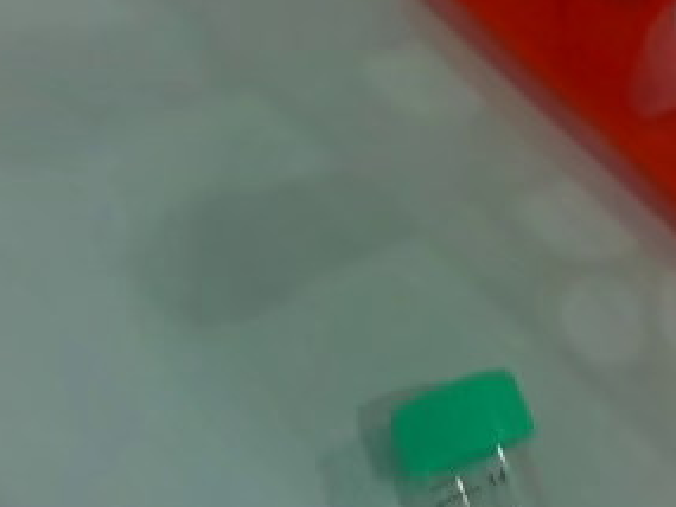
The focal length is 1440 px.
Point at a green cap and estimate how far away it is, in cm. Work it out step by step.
Location: (456, 422)
Opposite edges: (397, 449), (522, 399)
Span in pixels = sqrt((522 - 397)**2 + (449 - 399)**2) = 135 px
Actual span ~ 2.0 cm
Depth = focal length * actual span / span in pixels = 1440 * 2.0 / 135 = 21.3 cm
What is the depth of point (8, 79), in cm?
22.6
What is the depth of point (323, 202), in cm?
23.8
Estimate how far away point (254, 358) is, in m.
0.224
